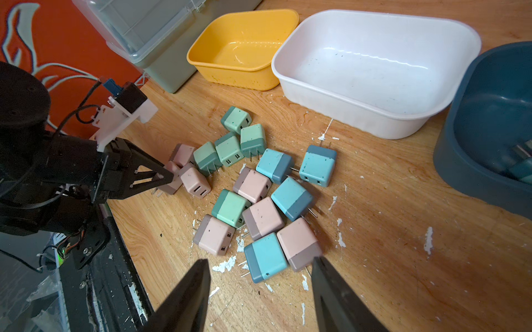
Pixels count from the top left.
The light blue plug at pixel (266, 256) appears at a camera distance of 228 mm.
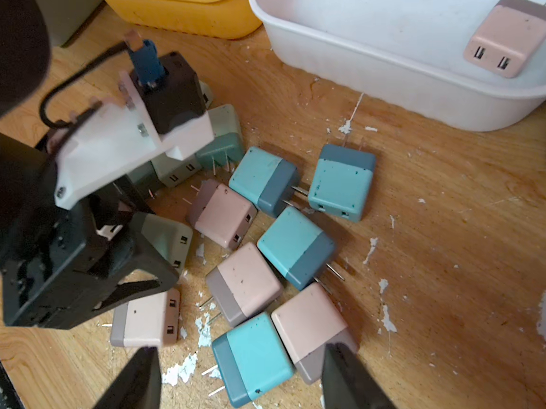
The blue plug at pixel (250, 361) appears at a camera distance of 209 mm.
